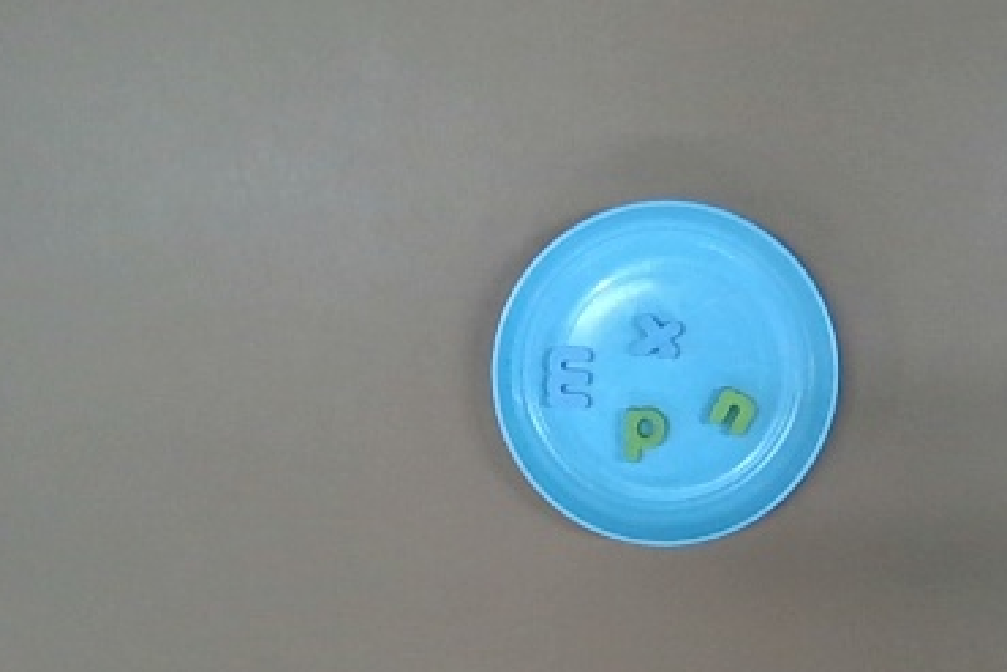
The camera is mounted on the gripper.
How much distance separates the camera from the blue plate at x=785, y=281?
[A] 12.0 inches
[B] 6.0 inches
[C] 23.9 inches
C
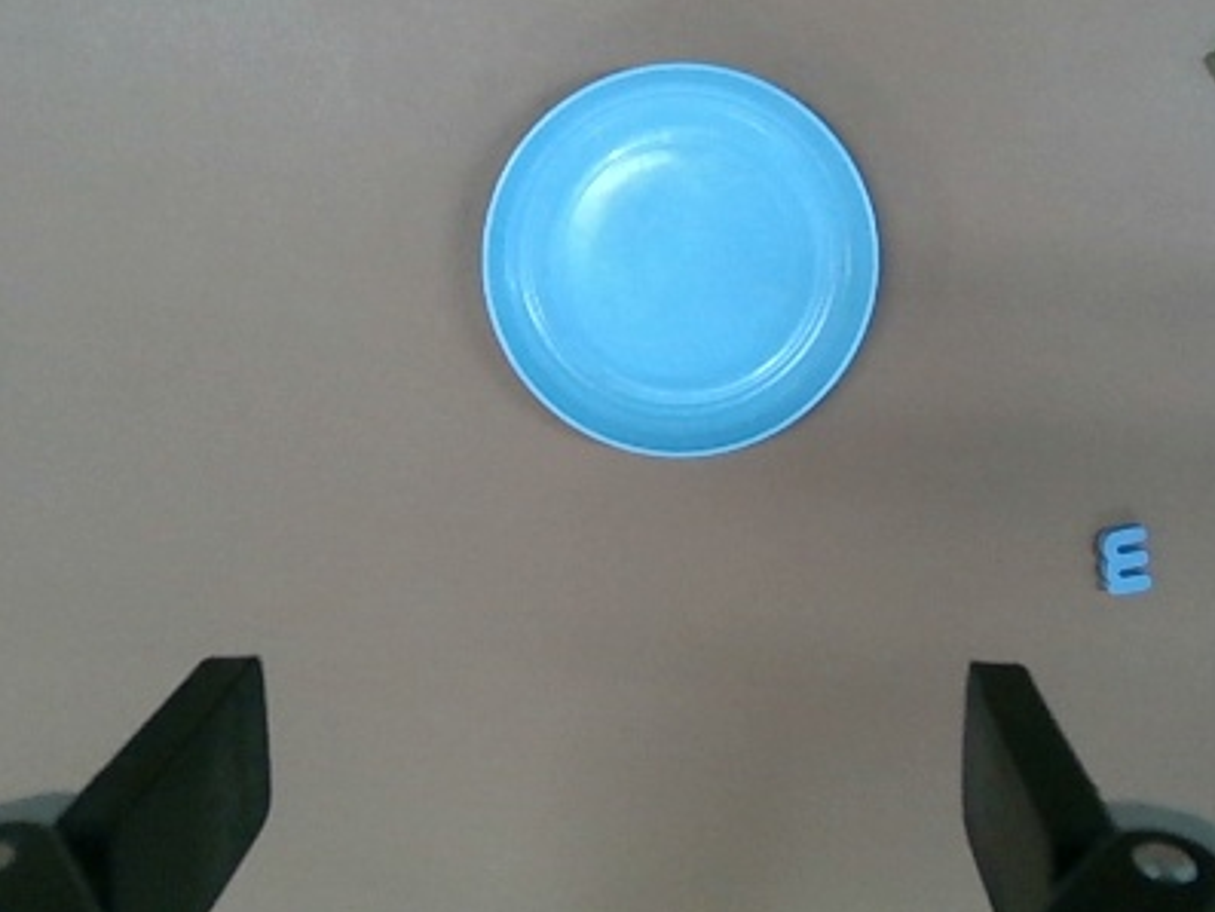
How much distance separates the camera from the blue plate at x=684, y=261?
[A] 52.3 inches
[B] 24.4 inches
B
